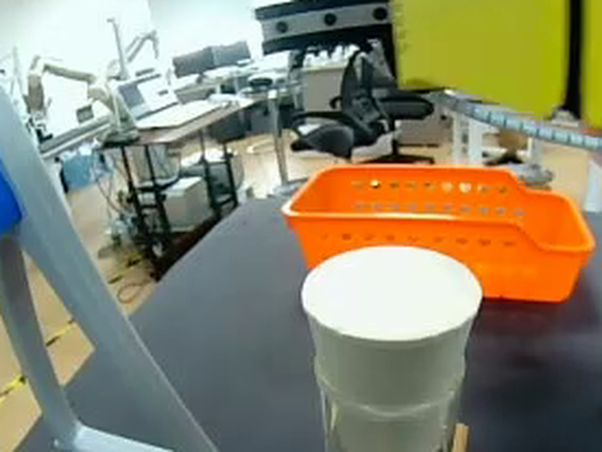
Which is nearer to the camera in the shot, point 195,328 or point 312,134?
point 195,328

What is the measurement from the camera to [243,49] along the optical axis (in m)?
5.437

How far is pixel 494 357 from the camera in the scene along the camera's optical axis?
34.0 centimetres

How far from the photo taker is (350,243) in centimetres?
43.1

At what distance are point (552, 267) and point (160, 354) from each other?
0.372m

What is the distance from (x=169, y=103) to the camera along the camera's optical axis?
224.1cm

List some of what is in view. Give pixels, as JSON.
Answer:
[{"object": "white stopper", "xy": [391, 317]}]

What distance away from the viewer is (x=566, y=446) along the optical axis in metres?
0.245

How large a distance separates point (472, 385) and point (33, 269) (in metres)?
3.215

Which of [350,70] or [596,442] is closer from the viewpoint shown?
[596,442]

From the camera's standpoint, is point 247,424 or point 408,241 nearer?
point 247,424

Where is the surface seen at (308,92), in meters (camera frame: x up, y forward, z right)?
(1.152, 3.877, 0.039)

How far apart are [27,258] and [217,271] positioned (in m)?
3.169

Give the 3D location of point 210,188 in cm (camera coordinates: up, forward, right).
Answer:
(23.1, 268.9, -52.8)

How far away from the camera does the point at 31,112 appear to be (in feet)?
8.249

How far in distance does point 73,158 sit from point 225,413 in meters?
4.918

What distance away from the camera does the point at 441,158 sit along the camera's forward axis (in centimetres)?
341.7

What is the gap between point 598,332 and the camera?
0.345 meters
